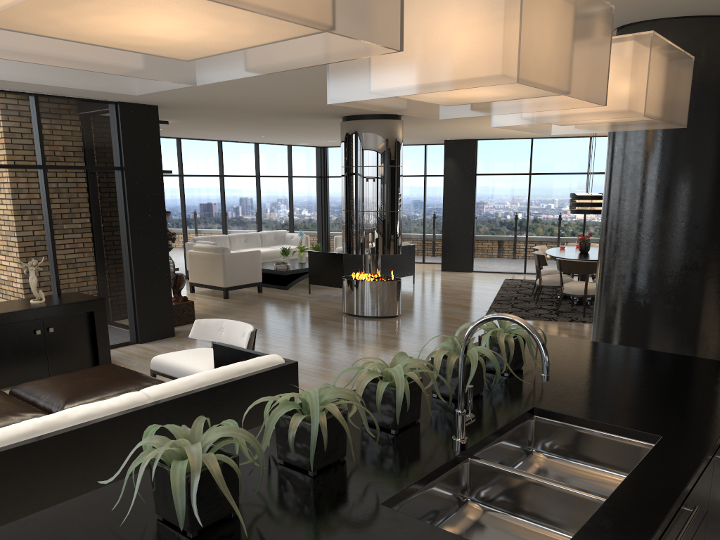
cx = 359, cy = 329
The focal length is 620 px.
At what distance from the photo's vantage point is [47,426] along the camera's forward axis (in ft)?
9.23

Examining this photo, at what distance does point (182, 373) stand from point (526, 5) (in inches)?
167

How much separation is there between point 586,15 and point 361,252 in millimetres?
7091

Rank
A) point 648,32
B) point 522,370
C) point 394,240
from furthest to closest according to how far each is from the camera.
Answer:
point 394,240, point 522,370, point 648,32

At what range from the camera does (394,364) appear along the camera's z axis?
80.9 inches

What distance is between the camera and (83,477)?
292 cm

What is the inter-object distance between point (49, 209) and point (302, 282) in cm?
602

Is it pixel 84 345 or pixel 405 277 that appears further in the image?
pixel 405 277

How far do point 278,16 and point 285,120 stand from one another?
854 centimetres

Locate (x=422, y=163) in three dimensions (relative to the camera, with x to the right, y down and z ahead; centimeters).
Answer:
(145, -384, 1435)

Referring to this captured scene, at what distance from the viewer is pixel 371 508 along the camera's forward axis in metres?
1.51

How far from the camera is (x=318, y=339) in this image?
7552mm

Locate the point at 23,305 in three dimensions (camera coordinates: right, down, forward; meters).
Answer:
(-3.18, -0.23, 5.87)

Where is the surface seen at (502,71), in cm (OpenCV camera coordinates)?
(30, -55, 132)

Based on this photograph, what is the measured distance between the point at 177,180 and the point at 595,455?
1140cm

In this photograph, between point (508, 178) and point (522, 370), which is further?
point (508, 178)

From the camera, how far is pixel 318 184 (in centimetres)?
1508

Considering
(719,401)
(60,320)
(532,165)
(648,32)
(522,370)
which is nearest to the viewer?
(648,32)

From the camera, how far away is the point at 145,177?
7.15 meters

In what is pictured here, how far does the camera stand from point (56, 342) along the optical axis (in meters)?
6.02

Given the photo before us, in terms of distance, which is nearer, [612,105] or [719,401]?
[612,105]

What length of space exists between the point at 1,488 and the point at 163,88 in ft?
15.0

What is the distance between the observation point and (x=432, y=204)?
14.5 m
